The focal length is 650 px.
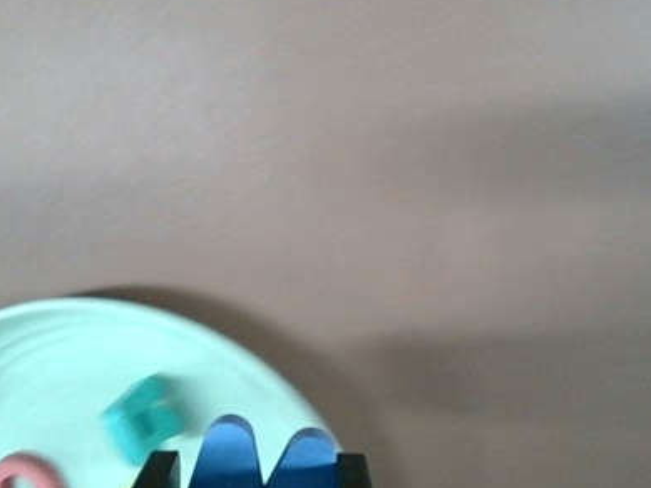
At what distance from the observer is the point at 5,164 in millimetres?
241

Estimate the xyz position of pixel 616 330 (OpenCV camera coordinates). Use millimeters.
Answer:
(103, 31, 232)

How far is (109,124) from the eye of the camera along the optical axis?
23.5 cm

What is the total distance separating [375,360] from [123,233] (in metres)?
0.106

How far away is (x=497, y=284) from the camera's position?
23.3 centimetres

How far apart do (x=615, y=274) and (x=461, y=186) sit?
6.2cm

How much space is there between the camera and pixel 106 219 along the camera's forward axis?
241 mm

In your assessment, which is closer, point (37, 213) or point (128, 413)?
point (128, 413)

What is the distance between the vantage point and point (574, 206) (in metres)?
0.226

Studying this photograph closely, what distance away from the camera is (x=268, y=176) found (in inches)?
9.17

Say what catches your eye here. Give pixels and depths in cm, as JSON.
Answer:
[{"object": "teal letter", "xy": [143, 416], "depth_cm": 22.8}]

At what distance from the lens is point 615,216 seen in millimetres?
225

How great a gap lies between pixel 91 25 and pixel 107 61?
13 millimetres

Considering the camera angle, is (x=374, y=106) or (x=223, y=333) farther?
(x=223, y=333)

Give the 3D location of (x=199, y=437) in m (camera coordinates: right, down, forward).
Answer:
(-0.049, 0.076, 0.249)

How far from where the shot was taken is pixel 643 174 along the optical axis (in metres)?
0.222

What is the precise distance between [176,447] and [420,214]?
130 mm
